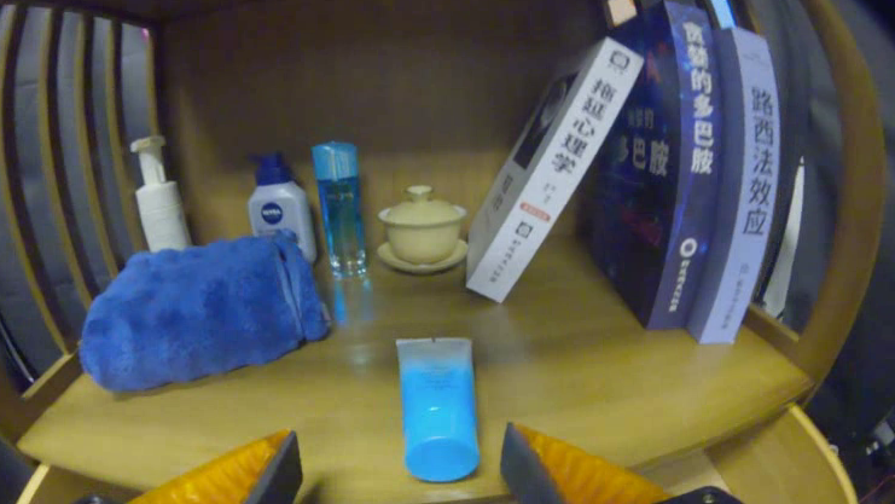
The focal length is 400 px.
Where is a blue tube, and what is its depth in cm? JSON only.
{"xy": [437, 406], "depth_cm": 17.1}
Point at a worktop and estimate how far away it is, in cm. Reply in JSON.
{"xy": [586, 381], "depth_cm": 22.8}
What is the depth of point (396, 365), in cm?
26.2
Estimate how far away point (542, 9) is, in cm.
33.1
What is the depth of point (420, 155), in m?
0.422
